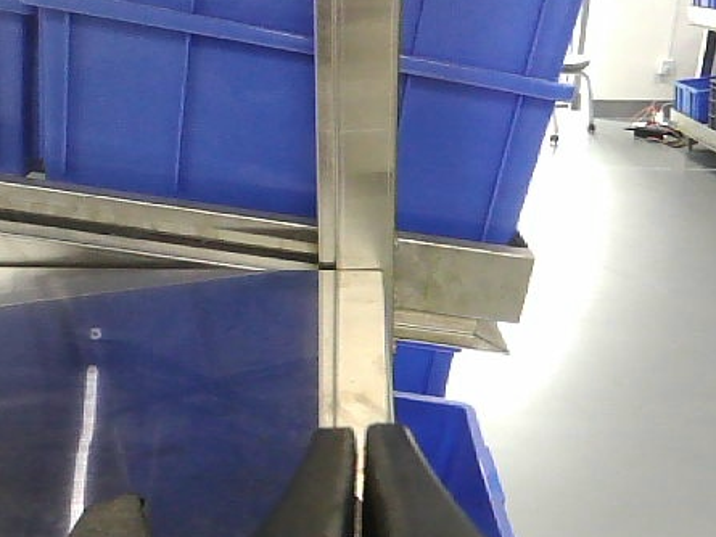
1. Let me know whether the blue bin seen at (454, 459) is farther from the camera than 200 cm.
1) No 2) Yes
1
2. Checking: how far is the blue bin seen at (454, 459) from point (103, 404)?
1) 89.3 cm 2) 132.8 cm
1
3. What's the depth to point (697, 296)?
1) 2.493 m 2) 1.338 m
1
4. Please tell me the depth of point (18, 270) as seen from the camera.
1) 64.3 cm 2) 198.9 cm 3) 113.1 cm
1
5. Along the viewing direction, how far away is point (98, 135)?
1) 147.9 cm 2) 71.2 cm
2
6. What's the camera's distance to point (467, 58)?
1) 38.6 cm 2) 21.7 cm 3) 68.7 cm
3
